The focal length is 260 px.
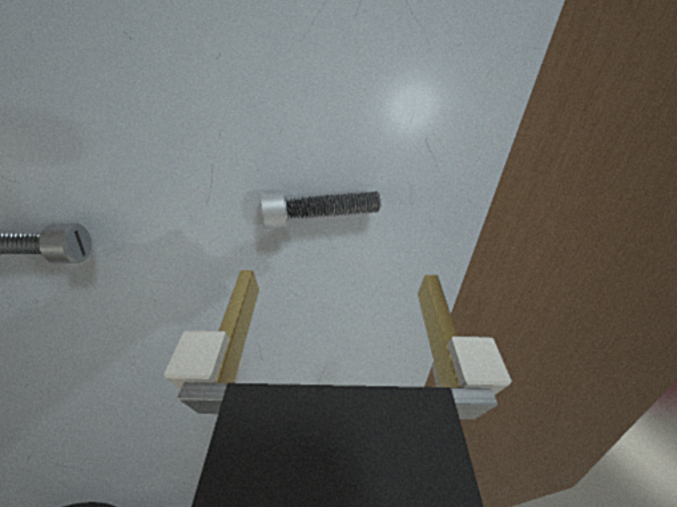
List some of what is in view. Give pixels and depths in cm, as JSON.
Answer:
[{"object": "bolt", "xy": [314, 206], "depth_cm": 21.9}]

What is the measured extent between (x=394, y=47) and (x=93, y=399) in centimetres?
45.0

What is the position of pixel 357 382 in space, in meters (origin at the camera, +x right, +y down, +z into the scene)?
(0.026, 0.185, 0.371)

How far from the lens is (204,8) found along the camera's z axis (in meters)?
0.17

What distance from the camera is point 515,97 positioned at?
0.24m

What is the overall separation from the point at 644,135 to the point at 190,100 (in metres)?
2.02

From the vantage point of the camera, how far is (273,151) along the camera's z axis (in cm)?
21.4

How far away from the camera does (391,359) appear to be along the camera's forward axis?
1.202ft

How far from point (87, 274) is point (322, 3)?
0.28m

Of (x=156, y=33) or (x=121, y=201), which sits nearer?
(x=156, y=33)

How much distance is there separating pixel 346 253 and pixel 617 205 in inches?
78.40

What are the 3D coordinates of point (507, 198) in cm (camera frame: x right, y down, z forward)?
(82.5, -26.6, 127.2)

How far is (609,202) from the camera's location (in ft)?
4.75

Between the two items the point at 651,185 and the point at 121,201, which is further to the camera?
the point at 651,185

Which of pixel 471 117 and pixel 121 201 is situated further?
pixel 471 117

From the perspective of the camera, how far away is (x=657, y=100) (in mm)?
1225

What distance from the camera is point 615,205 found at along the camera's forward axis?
146.6cm

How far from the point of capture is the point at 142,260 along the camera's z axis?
228 mm
